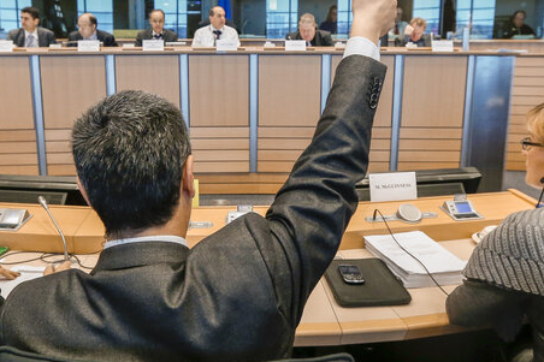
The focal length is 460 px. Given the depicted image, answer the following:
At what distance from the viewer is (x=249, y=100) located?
4.20 meters

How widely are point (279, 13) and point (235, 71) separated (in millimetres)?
3147

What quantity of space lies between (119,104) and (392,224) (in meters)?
1.32

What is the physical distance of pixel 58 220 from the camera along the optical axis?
173 cm

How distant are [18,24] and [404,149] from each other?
18.9ft

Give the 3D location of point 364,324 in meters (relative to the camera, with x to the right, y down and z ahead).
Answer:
(0.23, 0.35, 1.21)

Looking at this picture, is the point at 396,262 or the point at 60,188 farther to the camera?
the point at 60,188

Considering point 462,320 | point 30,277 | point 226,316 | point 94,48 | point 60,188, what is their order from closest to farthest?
point 226,316 < point 462,320 < point 30,277 < point 60,188 < point 94,48

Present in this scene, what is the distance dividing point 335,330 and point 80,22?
16.8 feet

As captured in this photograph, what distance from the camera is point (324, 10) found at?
6.78m

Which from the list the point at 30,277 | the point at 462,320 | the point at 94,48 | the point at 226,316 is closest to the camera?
the point at 226,316

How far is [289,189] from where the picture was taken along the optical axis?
76cm

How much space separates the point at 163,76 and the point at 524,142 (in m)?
3.35

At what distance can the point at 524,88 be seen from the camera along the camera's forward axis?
18.0ft

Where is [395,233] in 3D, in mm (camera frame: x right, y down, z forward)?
(445, 186, 1734)

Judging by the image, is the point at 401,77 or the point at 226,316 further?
the point at 401,77

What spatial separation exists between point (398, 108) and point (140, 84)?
239cm

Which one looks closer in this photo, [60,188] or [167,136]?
[167,136]

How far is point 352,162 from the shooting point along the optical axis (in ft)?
2.51

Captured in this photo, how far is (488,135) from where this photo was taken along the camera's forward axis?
426 centimetres

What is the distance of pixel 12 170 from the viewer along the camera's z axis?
14.0 feet

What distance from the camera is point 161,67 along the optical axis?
4091 mm

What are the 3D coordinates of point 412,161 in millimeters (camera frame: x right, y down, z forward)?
(1307, -195, 4406)
